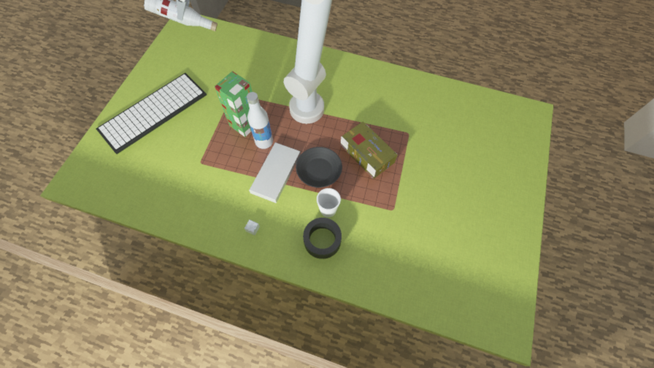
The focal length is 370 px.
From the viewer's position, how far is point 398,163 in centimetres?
121.1

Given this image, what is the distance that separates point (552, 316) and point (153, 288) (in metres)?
1.772

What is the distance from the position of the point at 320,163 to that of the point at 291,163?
3.66 inches

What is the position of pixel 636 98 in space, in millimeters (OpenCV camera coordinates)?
(1790, -497, 2158)

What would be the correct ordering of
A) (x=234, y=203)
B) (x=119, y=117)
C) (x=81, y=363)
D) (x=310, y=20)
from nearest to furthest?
1. (x=310, y=20)
2. (x=234, y=203)
3. (x=119, y=117)
4. (x=81, y=363)

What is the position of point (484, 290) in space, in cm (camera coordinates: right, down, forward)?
(43.9, 29.6, 103.9)

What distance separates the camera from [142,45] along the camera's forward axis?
2311mm

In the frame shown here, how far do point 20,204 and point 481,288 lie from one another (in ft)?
6.952

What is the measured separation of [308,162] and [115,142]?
0.636m

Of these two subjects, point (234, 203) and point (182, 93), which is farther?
point (182, 93)

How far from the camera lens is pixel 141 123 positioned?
1.255 m

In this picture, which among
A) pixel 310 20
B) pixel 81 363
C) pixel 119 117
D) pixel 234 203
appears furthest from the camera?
pixel 81 363

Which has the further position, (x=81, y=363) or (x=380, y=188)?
(x=81, y=363)

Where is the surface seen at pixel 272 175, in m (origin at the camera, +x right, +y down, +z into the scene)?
(-0.170, -0.026, 1.163)

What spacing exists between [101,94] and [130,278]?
1123 millimetres

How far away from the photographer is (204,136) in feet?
4.106

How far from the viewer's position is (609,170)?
6.398 feet

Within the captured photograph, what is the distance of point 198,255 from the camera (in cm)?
174.1

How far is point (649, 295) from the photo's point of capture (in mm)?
1675

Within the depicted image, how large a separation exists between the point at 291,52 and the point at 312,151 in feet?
1.499

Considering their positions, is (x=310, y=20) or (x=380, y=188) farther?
(x=380, y=188)

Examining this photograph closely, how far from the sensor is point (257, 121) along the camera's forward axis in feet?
3.613

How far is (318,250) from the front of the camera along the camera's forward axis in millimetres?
1036
